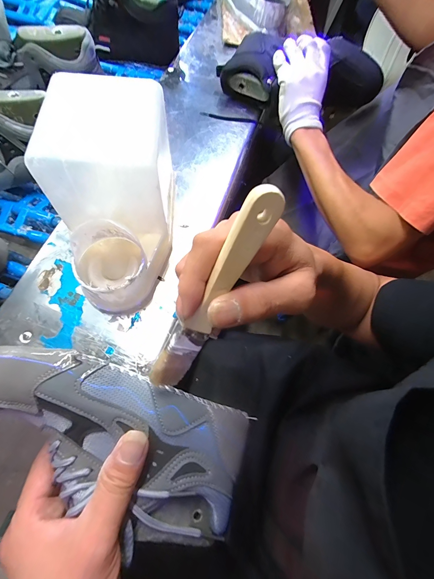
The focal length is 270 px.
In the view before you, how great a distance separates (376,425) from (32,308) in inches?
16.37

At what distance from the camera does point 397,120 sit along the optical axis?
49.2 centimetres

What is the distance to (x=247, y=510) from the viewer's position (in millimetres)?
391

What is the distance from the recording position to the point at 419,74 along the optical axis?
431 mm

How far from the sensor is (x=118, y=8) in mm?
562

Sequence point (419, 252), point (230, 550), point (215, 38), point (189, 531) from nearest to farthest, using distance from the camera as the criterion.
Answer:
point (189, 531) → point (230, 550) → point (419, 252) → point (215, 38)

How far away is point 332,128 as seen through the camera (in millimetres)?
577

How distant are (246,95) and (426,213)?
1.398ft

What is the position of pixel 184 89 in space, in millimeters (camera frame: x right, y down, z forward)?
(-70, -429, 572)

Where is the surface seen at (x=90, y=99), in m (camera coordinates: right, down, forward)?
(-0.149, -0.224, 0.314)

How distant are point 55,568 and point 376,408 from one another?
25.1 cm

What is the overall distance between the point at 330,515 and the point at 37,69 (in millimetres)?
761

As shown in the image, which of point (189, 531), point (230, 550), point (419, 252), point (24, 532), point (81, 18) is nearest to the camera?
point (24, 532)

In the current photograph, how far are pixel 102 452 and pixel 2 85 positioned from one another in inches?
25.33

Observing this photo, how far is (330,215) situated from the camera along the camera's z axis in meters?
0.434

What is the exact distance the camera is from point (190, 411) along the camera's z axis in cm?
22.7

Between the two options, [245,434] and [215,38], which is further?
[215,38]

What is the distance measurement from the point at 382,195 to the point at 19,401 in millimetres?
476

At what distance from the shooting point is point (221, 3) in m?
0.728

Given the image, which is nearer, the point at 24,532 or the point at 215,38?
the point at 24,532

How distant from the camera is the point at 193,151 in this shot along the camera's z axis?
0.503 m

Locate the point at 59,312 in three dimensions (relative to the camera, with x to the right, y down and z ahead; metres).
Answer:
(-0.216, 0.032, 0.365)

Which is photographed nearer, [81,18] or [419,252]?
[419,252]
